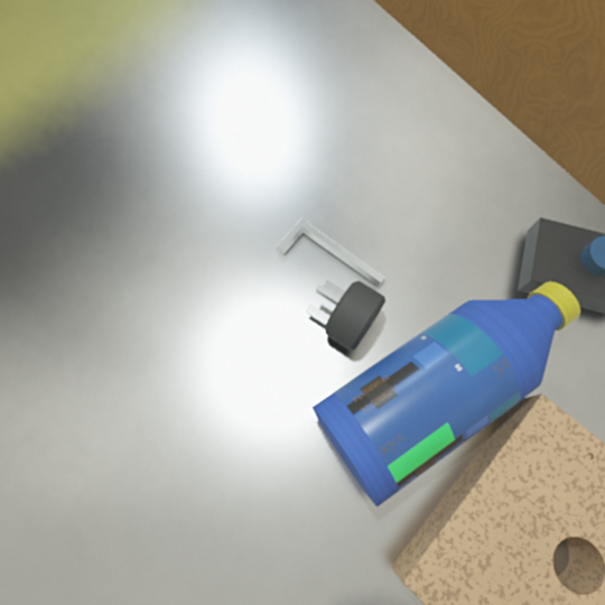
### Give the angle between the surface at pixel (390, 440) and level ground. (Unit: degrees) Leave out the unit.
11

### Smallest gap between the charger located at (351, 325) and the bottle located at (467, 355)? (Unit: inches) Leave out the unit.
0.7

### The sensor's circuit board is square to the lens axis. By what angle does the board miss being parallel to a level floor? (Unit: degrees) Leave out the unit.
18

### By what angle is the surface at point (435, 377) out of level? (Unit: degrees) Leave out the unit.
12

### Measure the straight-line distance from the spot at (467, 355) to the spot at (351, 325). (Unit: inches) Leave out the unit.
2.9

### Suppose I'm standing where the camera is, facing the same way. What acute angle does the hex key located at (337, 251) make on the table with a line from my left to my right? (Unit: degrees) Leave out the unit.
38

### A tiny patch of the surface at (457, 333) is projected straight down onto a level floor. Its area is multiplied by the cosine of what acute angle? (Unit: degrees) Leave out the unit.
36

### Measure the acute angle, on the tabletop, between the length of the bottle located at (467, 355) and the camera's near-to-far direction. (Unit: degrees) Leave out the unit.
58

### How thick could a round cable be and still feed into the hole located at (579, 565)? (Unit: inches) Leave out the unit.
1.1

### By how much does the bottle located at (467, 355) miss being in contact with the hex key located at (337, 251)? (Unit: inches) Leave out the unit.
2.1

